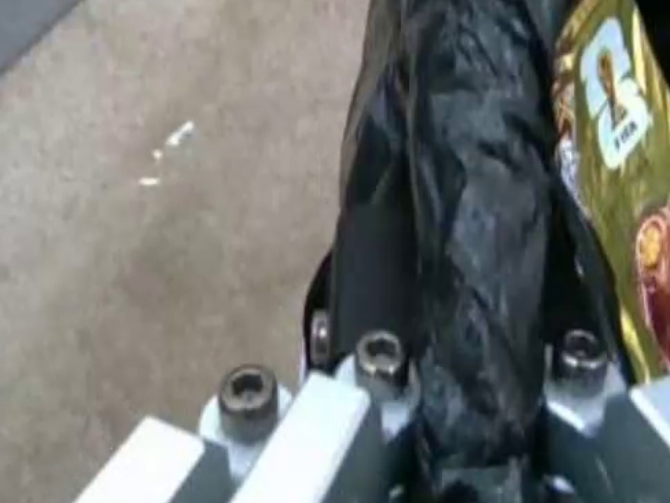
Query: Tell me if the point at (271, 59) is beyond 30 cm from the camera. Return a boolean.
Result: True
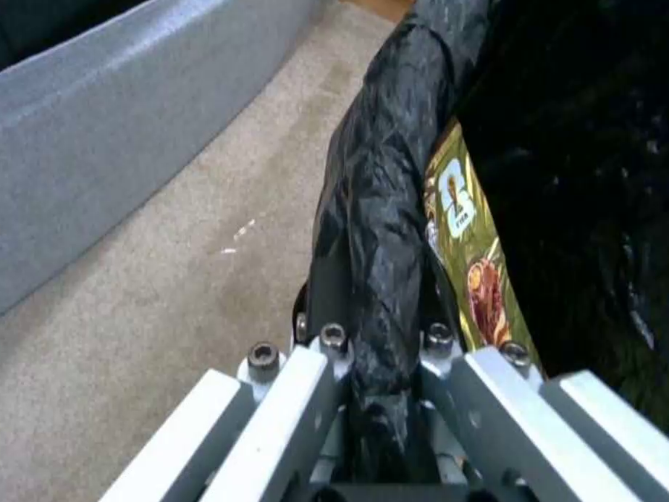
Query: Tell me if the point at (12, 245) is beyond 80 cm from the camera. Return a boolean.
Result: False
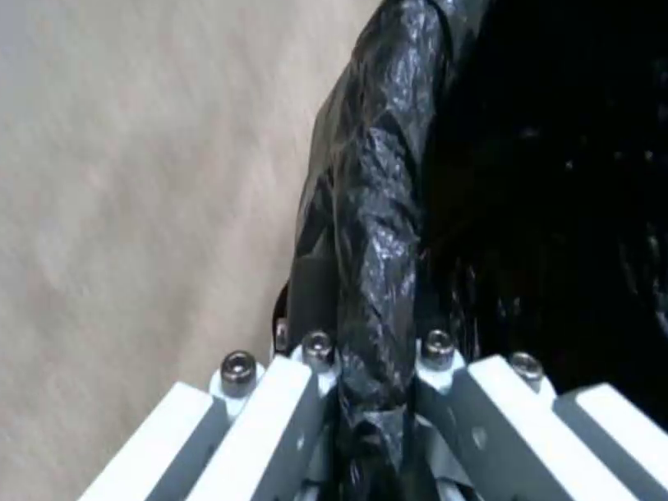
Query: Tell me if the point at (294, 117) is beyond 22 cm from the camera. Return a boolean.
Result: True
